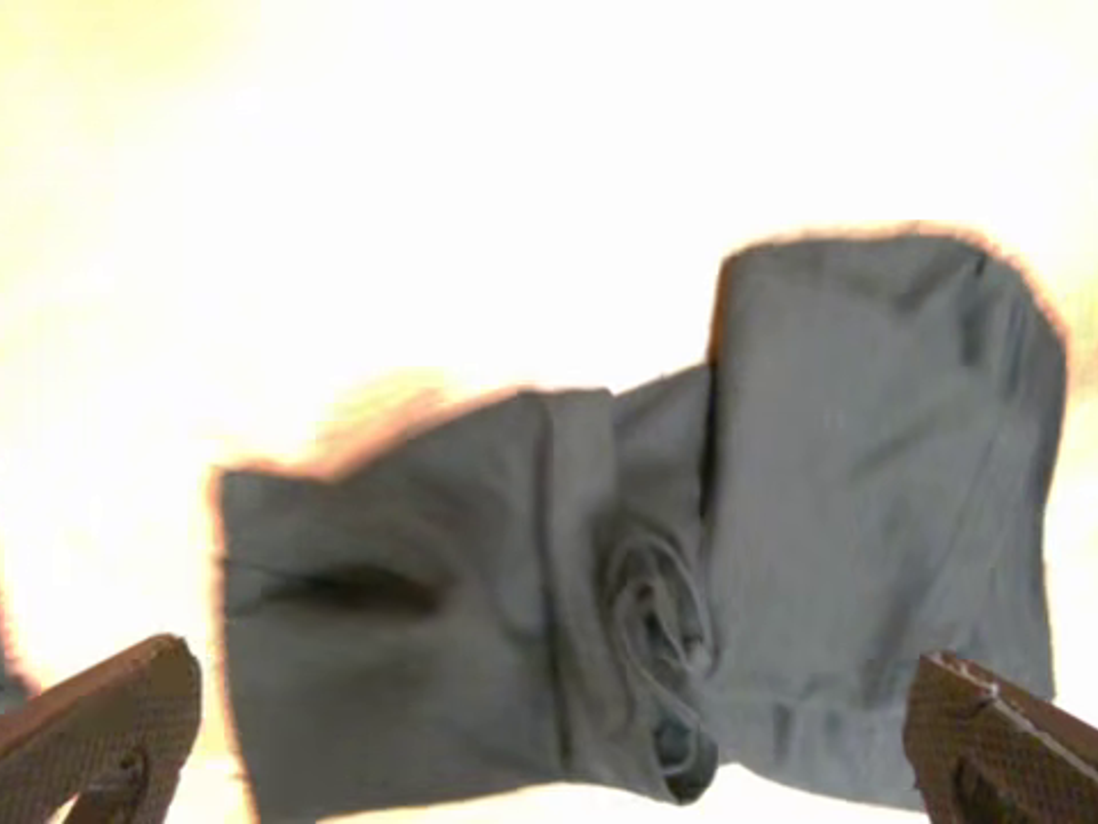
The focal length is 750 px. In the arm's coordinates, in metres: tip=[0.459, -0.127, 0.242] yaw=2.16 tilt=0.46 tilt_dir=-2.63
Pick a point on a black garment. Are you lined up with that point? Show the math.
Black garment: at (623, 591)
Spot straight below the gripper: (534, 496)
Error right in the picture: about 0.033 m
Error up in the picture: about -0.033 m
Picture right, in the arm's axes = (cos(yaw), sin(yaw)) = (cos(2.16), sin(2.16)) = (-0.556, 0.831)
Picture up, in the arm's axes = (-sin(yaw), cos(yaw)) = (-0.831, -0.556)
Move = error right * picture right + error up * picture up = 0.033 * (-0.556, 0.831) + (-0.033) * (-0.831, -0.556) = (0.009, 0.046) m
Goal = tip + move = (0.459, -0.127) + (0.009, 0.046) = (0.468, -0.081) m
Length of the move = sqrt(0.009^2 + 0.046^2) = 0.047 m
Lined up (within 0.02 m)? 0.047 >= 0.02, so no
